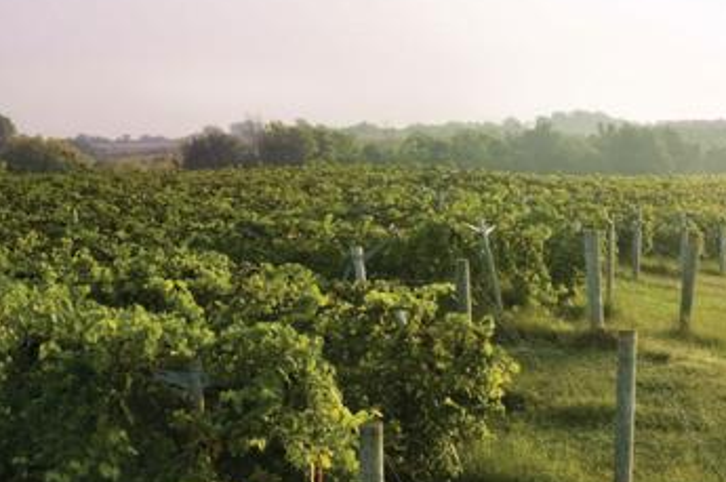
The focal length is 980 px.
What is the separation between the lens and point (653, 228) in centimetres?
3080

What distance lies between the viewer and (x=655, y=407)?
40.1 ft

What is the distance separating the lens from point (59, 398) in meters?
6.77

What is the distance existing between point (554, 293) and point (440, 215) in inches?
99.4

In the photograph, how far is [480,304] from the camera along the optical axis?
16.8 m

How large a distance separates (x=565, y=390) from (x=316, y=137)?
6705 cm

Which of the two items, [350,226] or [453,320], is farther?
[350,226]

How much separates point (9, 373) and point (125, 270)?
4603 millimetres

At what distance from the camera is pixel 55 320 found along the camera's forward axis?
7394mm

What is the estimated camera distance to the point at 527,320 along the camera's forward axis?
17.0 metres

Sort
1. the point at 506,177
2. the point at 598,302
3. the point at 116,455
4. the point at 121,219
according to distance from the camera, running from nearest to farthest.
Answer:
1. the point at 116,455
2. the point at 598,302
3. the point at 121,219
4. the point at 506,177

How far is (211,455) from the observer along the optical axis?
265 inches

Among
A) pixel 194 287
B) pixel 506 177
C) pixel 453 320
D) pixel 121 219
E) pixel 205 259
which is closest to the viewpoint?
pixel 453 320

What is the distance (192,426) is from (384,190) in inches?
1007

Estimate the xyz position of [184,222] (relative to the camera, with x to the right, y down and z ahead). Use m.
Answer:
(-3.93, -0.40, 21.57)

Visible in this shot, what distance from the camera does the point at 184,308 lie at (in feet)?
27.8

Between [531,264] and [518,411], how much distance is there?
604 centimetres

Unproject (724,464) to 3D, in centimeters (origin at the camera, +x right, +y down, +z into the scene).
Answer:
(378, 233, 1012)

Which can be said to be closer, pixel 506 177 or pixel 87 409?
pixel 87 409

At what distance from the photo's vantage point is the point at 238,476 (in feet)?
23.1

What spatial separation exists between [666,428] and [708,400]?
134 cm

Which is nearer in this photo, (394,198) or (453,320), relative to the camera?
(453,320)

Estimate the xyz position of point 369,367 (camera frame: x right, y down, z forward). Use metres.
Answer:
(0.06, 1.15, 8.79)
